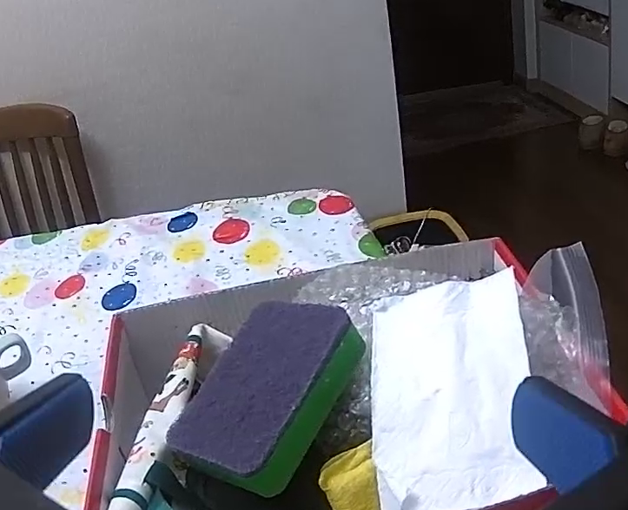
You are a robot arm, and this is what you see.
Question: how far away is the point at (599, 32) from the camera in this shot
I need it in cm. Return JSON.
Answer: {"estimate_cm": 241.9}

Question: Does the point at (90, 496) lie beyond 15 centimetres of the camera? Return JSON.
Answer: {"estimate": true}

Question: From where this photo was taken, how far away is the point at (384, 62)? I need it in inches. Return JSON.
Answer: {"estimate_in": 55.7}

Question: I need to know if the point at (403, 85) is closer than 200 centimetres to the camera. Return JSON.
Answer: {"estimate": false}

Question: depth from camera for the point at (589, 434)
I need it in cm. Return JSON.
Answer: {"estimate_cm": 10.6}

